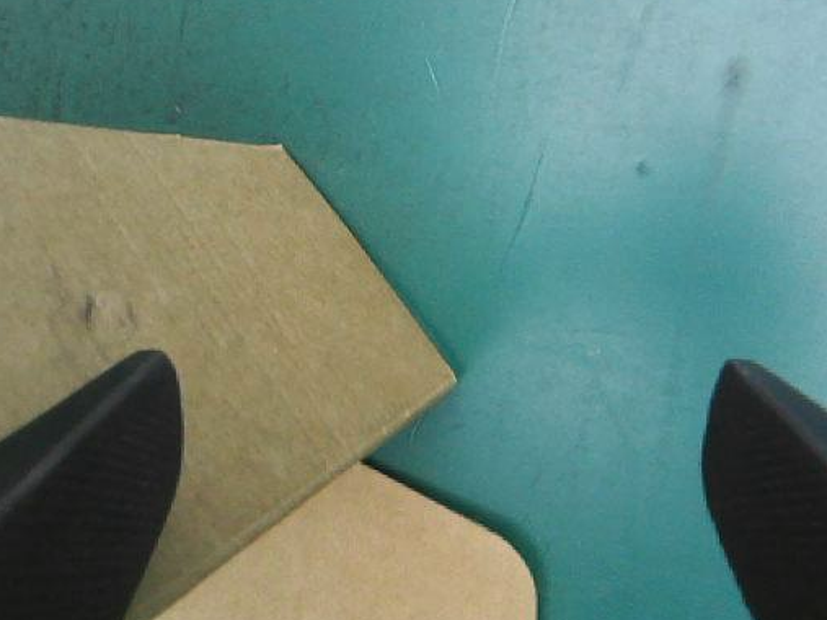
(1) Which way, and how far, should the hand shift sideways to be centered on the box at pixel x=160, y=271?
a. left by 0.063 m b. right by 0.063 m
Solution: a.
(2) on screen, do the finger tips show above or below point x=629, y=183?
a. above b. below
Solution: b.
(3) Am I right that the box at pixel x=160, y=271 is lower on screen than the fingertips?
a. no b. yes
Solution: a.
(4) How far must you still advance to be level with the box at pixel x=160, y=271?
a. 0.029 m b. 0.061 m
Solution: b.
